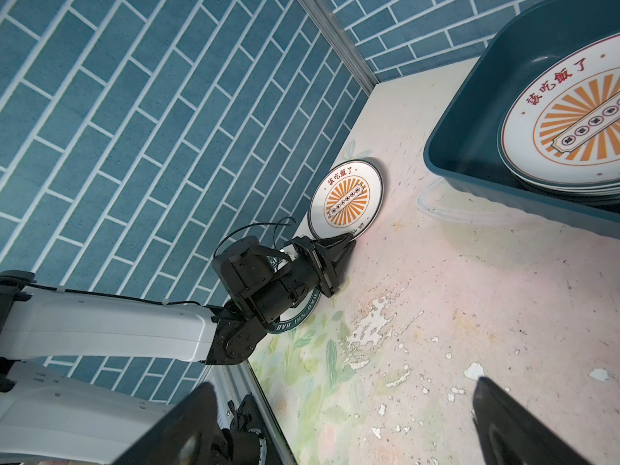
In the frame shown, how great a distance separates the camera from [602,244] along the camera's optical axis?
0.741 ft

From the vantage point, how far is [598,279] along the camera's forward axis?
21.8 cm

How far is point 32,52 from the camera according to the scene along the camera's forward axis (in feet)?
1.506

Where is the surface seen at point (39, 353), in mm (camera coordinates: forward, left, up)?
(254, 235, -99)

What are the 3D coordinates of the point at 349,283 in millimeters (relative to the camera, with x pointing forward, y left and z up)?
(457, -72, -85)

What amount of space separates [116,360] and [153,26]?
620 millimetres

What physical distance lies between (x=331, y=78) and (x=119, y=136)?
1.581 feet

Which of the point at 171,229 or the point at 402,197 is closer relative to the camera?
the point at 402,197

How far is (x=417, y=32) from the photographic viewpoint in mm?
528

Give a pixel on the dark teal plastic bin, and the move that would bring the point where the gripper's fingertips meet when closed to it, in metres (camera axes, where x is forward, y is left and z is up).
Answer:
(457, 133), offset (0.271, -0.205, 0.189)

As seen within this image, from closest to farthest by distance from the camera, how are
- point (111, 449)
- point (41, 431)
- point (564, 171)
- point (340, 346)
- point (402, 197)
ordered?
point (564, 171)
point (41, 431)
point (111, 449)
point (340, 346)
point (402, 197)

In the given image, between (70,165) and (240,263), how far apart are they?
1.232 feet

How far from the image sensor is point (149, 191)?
1.844ft

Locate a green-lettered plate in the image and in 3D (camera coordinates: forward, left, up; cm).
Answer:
(296, 322), at (50.4, 2.3, -16.3)

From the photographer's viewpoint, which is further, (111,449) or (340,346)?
(340,346)

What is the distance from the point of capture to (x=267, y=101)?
2.066 ft

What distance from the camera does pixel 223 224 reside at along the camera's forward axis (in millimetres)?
643

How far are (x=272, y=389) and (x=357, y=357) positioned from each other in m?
0.203

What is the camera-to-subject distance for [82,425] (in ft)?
0.909
